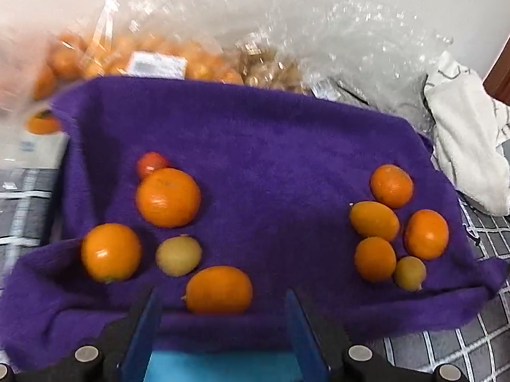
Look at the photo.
breadth of the orange fruit located at <169, 197> (millimetres)	41
the large orange located at <426, 230> depth from viewpoint (millimetres)	213
Euclidean distance the white cloth located at <472, 130> to the large orange located at <426, 230> (millimetres)	190
3D dist the purple towel located at <278, 165> to the orange fruit located at <169, 197> (millimetres)	111
